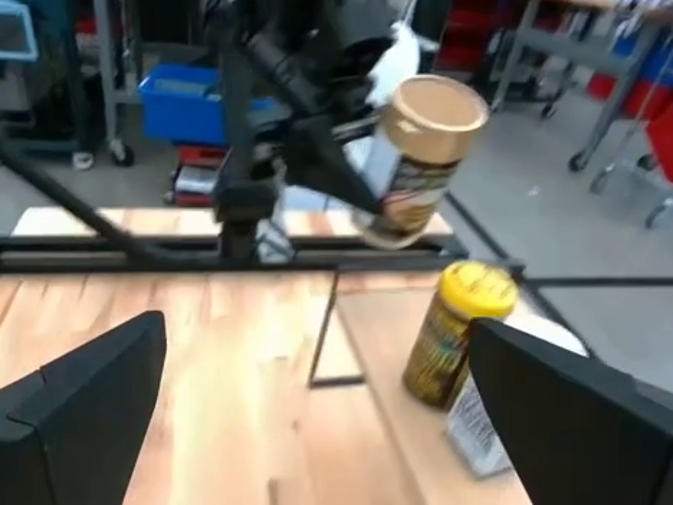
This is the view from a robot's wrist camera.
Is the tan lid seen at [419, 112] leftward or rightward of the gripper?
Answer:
right
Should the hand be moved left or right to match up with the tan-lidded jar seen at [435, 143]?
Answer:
right
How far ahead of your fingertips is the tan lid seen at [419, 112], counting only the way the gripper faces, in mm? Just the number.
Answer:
218
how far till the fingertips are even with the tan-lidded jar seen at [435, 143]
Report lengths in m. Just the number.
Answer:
0.187
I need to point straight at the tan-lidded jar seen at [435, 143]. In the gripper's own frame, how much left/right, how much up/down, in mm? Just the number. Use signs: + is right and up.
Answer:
(84, 21)
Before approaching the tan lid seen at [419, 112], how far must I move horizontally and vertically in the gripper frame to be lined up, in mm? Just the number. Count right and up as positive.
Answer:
(82, 36)
